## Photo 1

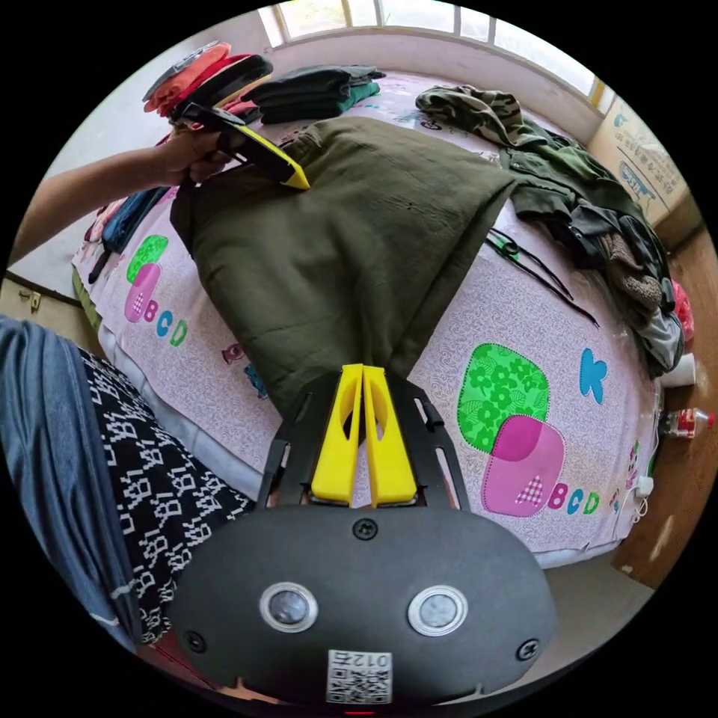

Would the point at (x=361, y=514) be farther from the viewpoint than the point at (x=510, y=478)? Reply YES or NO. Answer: NO
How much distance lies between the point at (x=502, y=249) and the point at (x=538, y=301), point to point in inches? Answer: Around 4.1 in.
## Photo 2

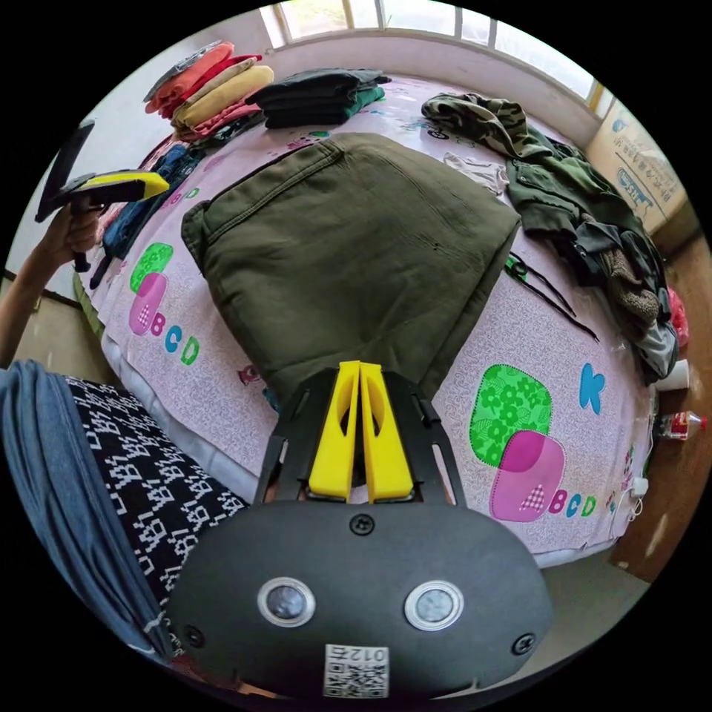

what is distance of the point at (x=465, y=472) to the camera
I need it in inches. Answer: Approximately 9.3 in.
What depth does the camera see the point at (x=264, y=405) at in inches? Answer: 10.3 in, roughly.
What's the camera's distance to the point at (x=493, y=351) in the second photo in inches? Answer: Roughly 10.4 in.
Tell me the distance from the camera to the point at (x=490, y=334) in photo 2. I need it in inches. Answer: Estimated at 10.6 in.
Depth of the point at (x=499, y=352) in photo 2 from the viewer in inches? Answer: Somewhere near 10.4 in.
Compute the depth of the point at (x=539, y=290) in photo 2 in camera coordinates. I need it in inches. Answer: 10.7 in, roughly.
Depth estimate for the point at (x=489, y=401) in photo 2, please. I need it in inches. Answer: 10.0 in.
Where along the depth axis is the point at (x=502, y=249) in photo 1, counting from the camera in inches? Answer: That's 10.6 in.
